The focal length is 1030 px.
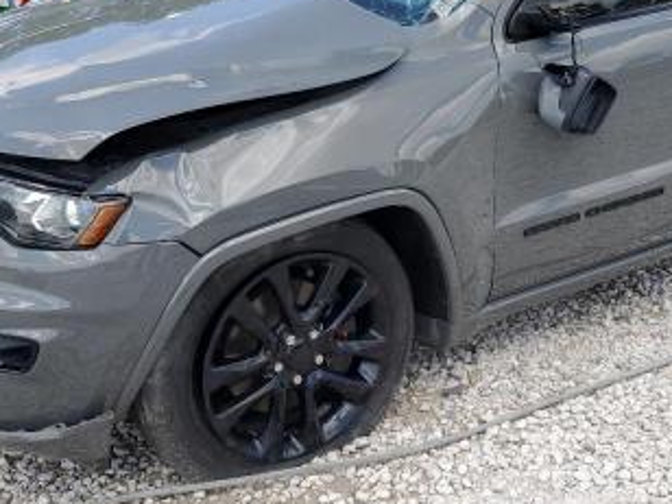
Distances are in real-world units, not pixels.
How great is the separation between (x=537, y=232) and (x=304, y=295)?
757 mm

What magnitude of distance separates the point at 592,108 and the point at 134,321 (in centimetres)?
133

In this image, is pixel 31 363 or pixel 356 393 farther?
pixel 356 393

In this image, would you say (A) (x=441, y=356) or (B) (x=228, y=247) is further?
(A) (x=441, y=356)

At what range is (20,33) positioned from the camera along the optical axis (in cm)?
294

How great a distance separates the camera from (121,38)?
2.73 m

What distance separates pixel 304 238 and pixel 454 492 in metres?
0.80

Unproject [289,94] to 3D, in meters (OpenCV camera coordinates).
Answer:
(-0.11, -0.39, 2.53)

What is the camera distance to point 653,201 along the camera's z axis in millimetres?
3285

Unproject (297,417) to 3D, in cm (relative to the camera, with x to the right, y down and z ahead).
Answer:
(-10, 45, 287)

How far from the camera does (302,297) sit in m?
2.74

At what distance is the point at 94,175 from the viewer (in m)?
2.37

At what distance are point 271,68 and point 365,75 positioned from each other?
250 millimetres

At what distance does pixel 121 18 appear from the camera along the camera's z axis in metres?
2.93

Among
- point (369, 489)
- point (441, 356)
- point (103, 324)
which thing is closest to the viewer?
point (103, 324)

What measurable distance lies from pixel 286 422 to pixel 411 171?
2.53ft

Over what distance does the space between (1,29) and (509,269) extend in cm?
165

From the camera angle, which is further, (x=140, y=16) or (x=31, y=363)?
(x=140, y=16)

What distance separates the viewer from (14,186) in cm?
239

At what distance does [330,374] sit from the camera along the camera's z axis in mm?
2842

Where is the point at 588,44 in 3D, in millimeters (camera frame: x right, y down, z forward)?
(745, -613, 2952)

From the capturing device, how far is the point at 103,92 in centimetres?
243

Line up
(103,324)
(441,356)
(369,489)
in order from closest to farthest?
(103,324)
(369,489)
(441,356)
